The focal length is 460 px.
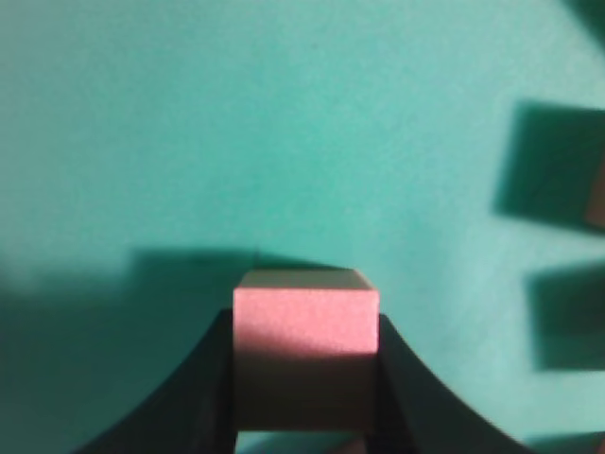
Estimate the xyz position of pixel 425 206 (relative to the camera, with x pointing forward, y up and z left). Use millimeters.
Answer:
(125, 1, -33)

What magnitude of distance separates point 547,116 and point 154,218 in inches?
4.20

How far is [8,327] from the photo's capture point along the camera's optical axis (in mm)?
127

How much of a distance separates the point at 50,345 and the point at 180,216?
5.1 centimetres

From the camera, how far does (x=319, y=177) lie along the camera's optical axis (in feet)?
0.403

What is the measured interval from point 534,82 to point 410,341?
7.7 cm

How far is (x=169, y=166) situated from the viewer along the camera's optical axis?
12.2 cm

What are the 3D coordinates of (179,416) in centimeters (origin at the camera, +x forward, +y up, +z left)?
(7.3, -3.2, 2.0)

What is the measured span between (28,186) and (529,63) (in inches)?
5.23

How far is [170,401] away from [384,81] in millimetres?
88

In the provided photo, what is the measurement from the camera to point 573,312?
13.1 cm

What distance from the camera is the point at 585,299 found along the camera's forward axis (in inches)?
5.14

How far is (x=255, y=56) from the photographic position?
0.118m

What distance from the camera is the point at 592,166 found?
4.88 inches

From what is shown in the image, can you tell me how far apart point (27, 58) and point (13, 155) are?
25 mm

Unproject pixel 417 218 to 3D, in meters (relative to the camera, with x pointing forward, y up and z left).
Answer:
(0.125, -0.002, -0.030)

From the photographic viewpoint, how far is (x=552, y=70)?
0.394ft

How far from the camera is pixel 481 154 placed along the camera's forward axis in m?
0.123
